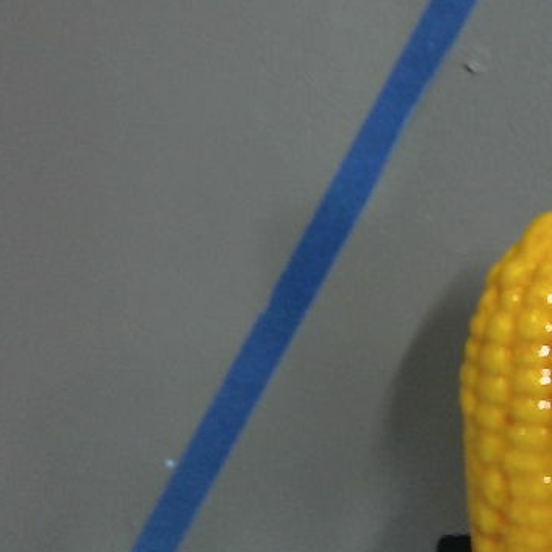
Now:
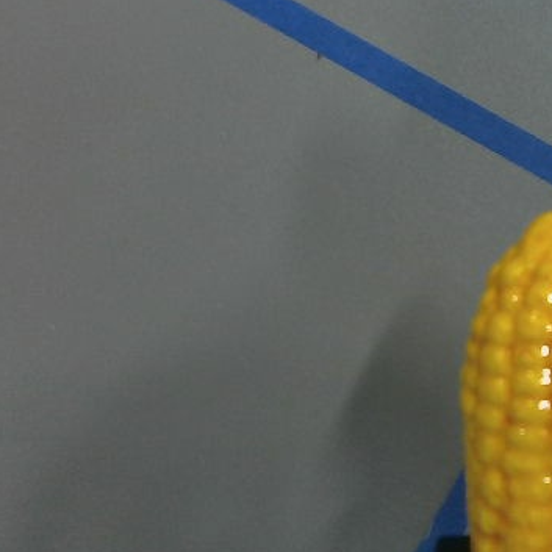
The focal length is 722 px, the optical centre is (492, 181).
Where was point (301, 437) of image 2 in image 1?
[110, 189]
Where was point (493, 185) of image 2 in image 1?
out of view
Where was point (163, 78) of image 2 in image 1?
out of view
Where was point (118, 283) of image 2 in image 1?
out of view
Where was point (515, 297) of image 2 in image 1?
moved
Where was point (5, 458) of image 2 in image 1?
out of view
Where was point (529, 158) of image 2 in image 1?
out of view
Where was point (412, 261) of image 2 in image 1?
out of view
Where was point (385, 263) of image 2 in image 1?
out of view
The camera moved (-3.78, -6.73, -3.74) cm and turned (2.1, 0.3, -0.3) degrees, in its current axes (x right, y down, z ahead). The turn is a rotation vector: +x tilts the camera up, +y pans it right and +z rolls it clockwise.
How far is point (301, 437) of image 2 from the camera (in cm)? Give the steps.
Same point in image 1: (110, 189)
Lens distortion: small
With the camera's turn undone = (110, 189) rotated by (-2.1, -0.3, 0.3) degrees = (105, 214)
Disparity in y = 214 − 437 = -223 px
Pixels from centre = 214 − 181 = 33 px
Depth = (focal length × move down − pixels from centre × move ahead) ÷ disparity = (722 × (-6.73) − 33 × (-3.74)) ÷ (-223) = (-4859.06 − (-123.42)) ÷ (-223) = -4735.64 ÷ (-223) = 21.2 cm
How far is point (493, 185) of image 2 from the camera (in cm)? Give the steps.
Same point in image 1: out of view, so can't triangulate
Depth by eye ≈ 21.2 cm
